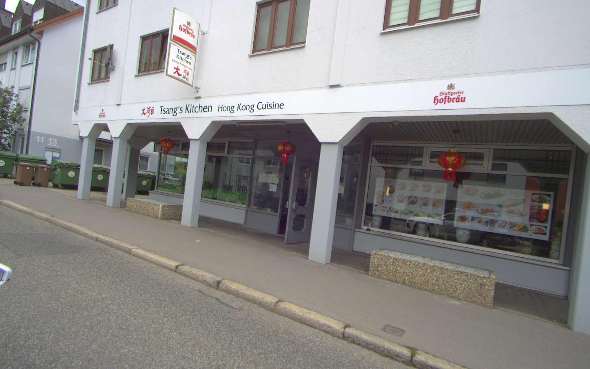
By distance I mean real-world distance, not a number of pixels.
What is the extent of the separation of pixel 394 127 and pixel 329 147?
1.34 m

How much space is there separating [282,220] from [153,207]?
4245mm

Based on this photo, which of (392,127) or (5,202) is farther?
(5,202)

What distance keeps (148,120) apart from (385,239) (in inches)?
321

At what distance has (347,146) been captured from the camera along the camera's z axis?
651 cm

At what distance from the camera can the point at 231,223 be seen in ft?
35.8

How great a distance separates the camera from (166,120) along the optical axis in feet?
30.7

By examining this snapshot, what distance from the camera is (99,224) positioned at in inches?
294

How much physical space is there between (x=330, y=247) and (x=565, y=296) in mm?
4767

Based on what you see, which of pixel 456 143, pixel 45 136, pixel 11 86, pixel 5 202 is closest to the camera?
pixel 456 143

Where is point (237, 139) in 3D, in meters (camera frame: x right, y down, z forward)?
(-2.19, -1.93, 11.34)

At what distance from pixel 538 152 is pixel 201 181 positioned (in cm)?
857

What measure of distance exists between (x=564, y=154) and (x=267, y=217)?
792 centimetres

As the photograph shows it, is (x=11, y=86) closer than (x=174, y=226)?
No

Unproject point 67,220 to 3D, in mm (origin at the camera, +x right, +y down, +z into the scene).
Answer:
(-5659, 651, 7488)

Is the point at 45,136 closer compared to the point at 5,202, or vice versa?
the point at 5,202

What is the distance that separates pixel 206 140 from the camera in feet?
28.7

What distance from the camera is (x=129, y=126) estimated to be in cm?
1064

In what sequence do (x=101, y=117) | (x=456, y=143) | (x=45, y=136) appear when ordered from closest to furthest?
(x=456, y=143), (x=101, y=117), (x=45, y=136)

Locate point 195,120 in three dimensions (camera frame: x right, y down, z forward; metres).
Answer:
(-2.87, -1.98, 8.65)

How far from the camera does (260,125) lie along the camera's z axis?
25.7 feet

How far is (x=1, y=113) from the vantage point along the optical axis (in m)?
17.8

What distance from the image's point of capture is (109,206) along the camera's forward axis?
35.9 feet
